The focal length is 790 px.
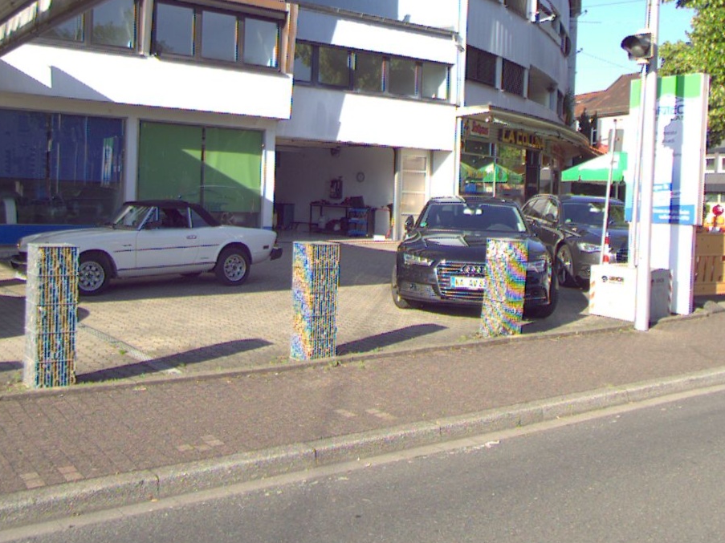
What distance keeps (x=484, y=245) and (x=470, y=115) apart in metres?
16.5

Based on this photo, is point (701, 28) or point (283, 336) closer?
point (283, 336)

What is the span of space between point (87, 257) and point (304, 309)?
4.96 meters

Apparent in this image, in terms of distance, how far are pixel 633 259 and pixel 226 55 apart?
11.5 meters

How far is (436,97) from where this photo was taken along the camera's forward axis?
22972 mm

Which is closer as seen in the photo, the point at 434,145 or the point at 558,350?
the point at 558,350

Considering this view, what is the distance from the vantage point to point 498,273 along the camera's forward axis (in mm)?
8522

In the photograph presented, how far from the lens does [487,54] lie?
25242mm

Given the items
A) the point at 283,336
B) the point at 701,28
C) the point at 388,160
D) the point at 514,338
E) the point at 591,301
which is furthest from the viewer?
the point at 388,160

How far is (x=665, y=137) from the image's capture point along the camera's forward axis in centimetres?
1080

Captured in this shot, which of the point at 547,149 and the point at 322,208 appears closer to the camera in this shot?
the point at 322,208

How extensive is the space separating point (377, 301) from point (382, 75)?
1267 centimetres

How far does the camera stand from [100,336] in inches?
295

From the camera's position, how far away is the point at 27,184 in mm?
16126

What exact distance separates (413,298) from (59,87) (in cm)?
951

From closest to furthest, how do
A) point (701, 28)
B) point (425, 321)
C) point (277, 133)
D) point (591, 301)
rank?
point (425, 321), point (591, 301), point (701, 28), point (277, 133)

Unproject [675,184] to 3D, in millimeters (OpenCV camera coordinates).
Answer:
(4074, -1117, 10730)

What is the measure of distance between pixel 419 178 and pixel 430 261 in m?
14.8

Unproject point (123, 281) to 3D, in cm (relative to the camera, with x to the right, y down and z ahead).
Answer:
(-361, 14, 1166)

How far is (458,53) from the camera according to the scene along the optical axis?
23.2 m

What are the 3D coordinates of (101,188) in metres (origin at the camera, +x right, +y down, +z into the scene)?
(-6.52, -1.97, 19.11)

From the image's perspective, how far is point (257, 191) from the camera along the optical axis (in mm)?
19467

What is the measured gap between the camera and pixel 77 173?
55.2 ft
